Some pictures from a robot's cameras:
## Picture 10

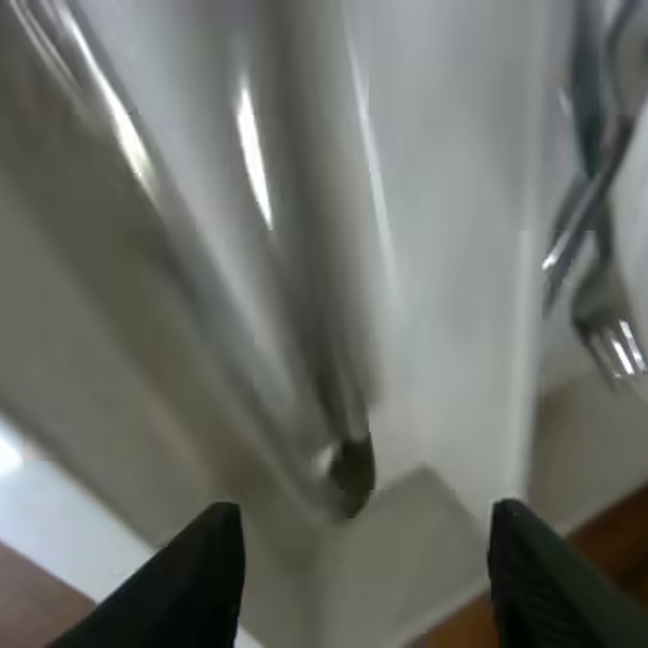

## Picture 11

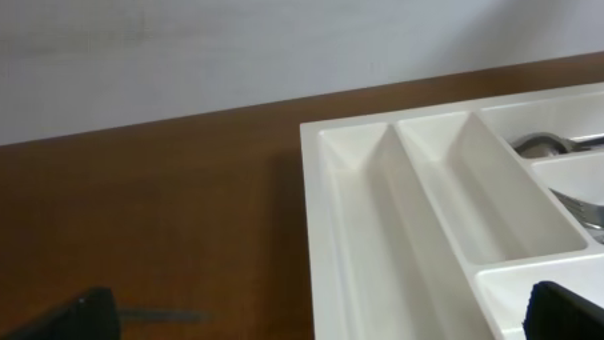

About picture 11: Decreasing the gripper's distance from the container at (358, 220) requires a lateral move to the right.
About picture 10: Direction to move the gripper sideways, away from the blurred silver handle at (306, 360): right.
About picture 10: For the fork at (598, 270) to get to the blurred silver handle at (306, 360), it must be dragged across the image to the left.
